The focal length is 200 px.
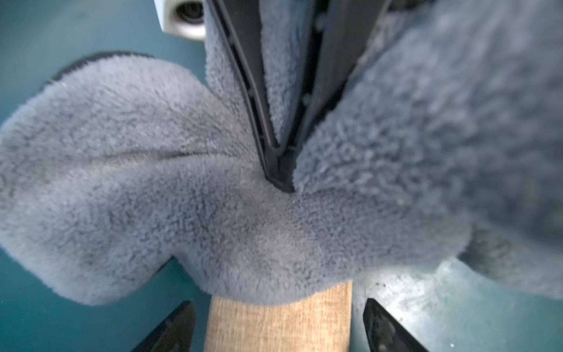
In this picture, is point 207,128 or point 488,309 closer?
point 207,128

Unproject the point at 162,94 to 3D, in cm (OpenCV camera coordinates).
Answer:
(-4.1, -2.7, 6.9)

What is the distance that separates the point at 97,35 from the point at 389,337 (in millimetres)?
303

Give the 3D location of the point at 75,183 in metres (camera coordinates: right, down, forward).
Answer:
(-0.070, 0.002, 0.067)

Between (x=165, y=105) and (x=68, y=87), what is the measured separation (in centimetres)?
2.8

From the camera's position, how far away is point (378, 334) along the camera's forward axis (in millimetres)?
86

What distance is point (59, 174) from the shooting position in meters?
0.067

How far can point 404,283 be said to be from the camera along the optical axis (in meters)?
0.108

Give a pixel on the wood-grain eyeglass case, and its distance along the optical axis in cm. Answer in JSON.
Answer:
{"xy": [277, 323], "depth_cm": 8.6}

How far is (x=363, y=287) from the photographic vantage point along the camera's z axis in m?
0.109

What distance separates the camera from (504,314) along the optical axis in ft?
0.328

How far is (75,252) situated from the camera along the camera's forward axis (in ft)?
0.222

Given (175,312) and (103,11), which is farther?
(103,11)

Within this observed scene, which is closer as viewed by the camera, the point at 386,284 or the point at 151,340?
the point at 151,340

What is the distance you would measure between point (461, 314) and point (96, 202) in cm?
17.1

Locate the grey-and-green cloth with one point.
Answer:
(152, 182)

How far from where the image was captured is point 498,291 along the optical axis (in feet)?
0.337

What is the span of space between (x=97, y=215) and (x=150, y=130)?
0.106 feet

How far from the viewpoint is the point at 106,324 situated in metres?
0.120
